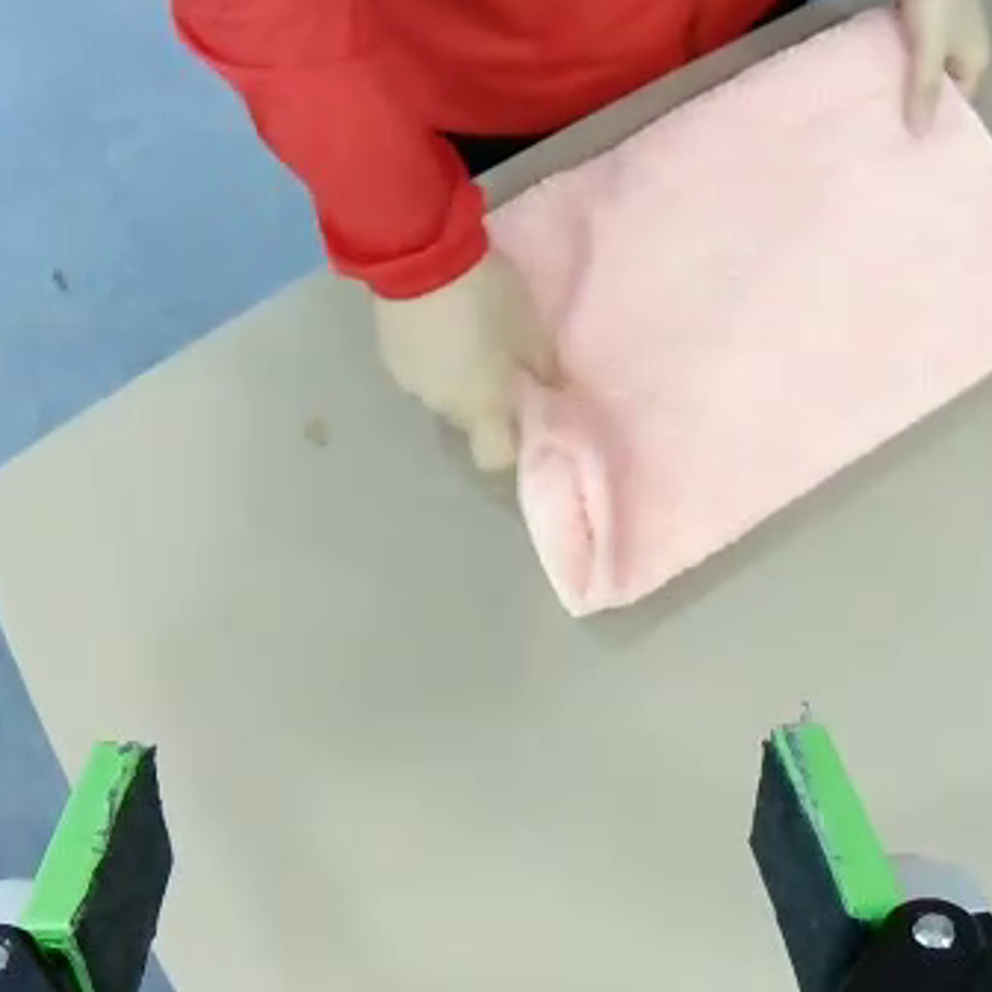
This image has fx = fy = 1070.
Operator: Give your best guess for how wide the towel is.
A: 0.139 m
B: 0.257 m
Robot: B: 0.257 m
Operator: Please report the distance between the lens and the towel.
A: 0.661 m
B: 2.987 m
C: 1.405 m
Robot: A: 0.661 m
